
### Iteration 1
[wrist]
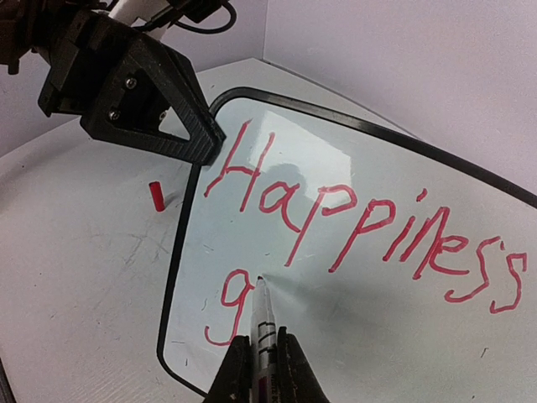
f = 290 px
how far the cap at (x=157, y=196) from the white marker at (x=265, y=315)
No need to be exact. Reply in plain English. The cap at (x=157, y=196) and the white marker at (x=265, y=315) are 25 cm apart.
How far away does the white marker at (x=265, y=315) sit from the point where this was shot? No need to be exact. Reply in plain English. From where the picture was taken, the white marker at (x=265, y=315) is about 11 cm away.

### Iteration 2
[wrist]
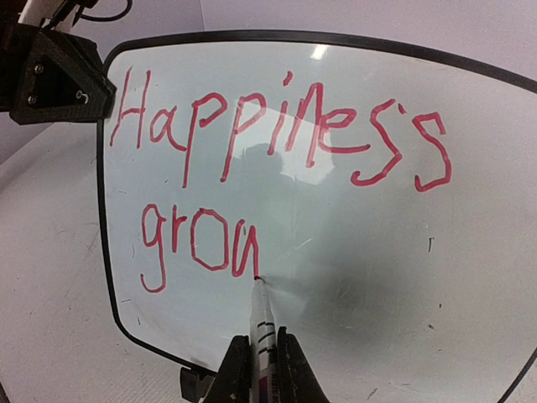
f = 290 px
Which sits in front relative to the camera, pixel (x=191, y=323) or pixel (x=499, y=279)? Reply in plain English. Of pixel (x=191, y=323) and pixel (x=499, y=279), nearest the camera position is pixel (x=499, y=279).
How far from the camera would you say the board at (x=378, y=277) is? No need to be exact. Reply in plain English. The depth of the board at (x=378, y=277) is 13 cm.
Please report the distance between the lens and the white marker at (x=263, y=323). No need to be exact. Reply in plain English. The white marker at (x=263, y=323) is at a depth of 10 cm.

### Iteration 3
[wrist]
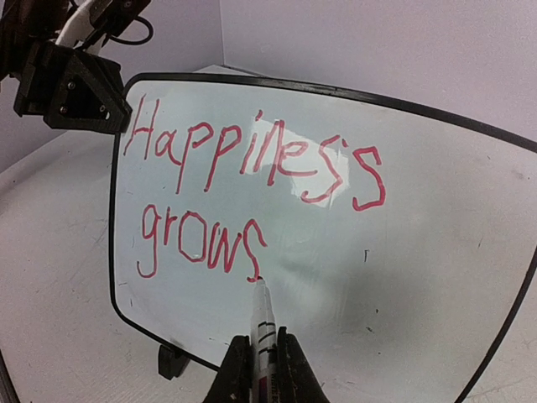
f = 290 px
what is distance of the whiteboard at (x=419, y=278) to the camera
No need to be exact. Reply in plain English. The image puts the whiteboard at (x=419, y=278) at a depth of 14 cm.
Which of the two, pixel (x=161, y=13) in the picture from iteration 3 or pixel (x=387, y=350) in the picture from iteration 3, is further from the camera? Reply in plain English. Between pixel (x=161, y=13) in the picture from iteration 3 and pixel (x=387, y=350) in the picture from iteration 3, the greater distance from the camera belongs to pixel (x=161, y=13) in the picture from iteration 3.
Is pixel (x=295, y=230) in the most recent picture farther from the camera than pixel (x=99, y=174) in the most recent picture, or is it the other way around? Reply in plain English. Out of pixel (x=295, y=230) in the most recent picture and pixel (x=99, y=174) in the most recent picture, the one further from the camera is pixel (x=99, y=174) in the most recent picture.
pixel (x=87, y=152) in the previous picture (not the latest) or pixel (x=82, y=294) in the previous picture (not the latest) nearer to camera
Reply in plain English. Checking pixel (x=87, y=152) in the previous picture (not the latest) against pixel (x=82, y=294) in the previous picture (not the latest), the one with less depth is pixel (x=82, y=294) in the previous picture (not the latest).
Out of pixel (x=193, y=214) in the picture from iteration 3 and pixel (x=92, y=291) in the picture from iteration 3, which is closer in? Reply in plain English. Weighing pixel (x=193, y=214) in the picture from iteration 3 against pixel (x=92, y=291) in the picture from iteration 3 for camera distance, the nearer is pixel (x=193, y=214) in the picture from iteration 3.
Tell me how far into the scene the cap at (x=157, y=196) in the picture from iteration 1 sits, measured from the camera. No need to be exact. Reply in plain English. The z-distance from the camera to the cap at (x=157, y=196) in the picture from iteration 1 is 31 cm.
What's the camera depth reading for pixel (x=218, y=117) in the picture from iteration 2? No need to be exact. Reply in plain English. Pixel (x=218, y=117) in the picture from iteration 2 sits 13 cm from the camera.
